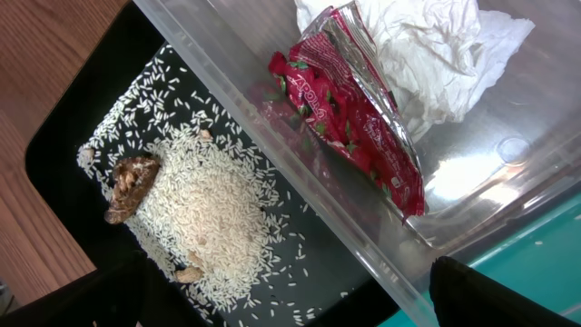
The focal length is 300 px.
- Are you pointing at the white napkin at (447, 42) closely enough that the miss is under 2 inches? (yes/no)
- No.
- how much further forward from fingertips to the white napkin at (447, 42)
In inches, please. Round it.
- Approx. 4 inches.
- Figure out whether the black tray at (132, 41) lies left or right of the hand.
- Left.
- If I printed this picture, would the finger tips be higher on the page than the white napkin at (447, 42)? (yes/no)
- No.
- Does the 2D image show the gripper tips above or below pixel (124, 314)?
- Above.
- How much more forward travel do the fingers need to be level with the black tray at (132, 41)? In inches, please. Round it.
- Approx. 7 inches.
